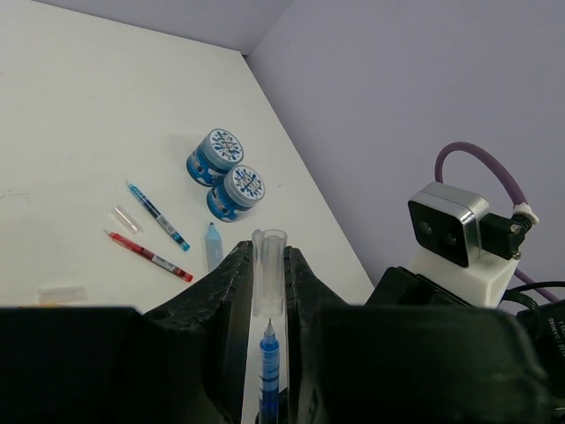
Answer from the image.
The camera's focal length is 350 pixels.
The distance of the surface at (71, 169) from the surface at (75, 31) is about 25.8 cm.
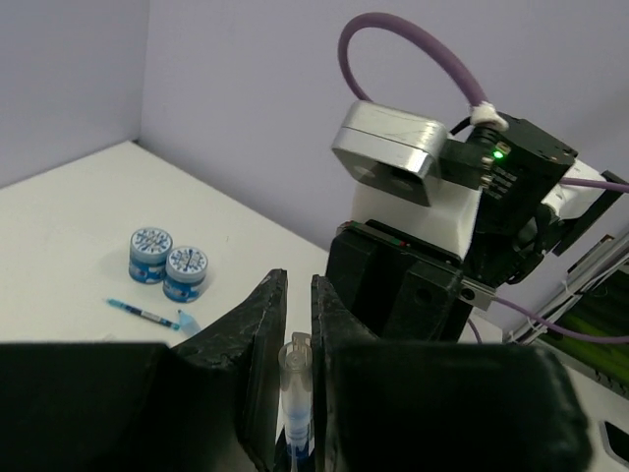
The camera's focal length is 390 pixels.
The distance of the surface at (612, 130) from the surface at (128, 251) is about 81.3 cm.
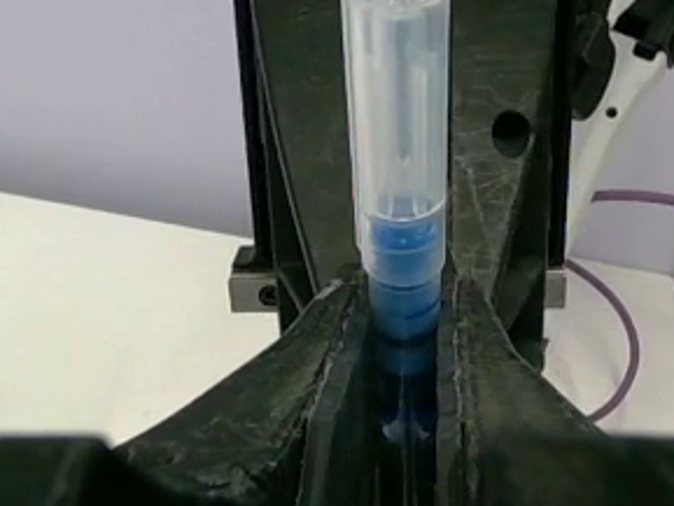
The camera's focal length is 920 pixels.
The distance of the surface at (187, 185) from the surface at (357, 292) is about 77.1 cm.
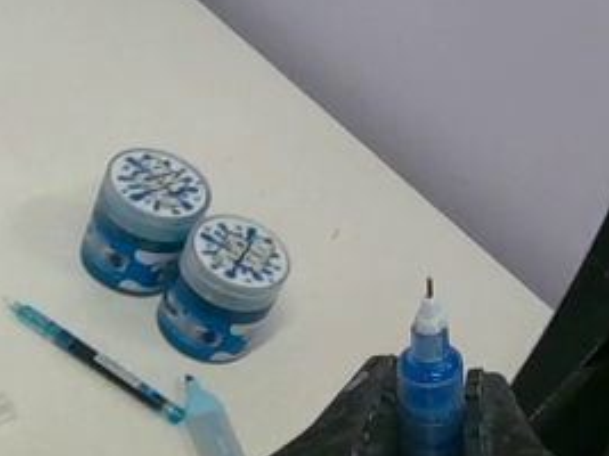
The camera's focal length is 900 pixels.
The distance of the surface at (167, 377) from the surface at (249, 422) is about 5.6 cm.
